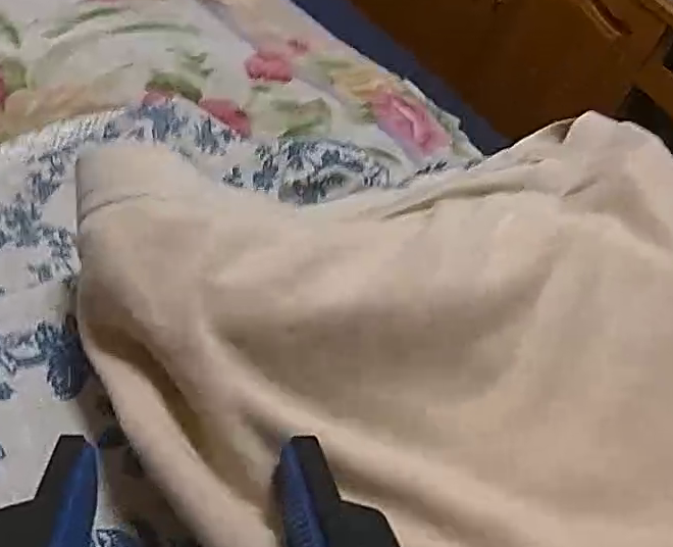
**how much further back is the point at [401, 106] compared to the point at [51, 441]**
approx. 69.2 centimeters

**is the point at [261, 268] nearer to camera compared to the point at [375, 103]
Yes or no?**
yes

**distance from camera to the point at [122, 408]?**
approx. 12.9 centimeters

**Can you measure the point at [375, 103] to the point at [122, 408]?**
approx. 72.9 centimeters

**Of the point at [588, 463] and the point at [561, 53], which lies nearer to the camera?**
the point at [588, 463]

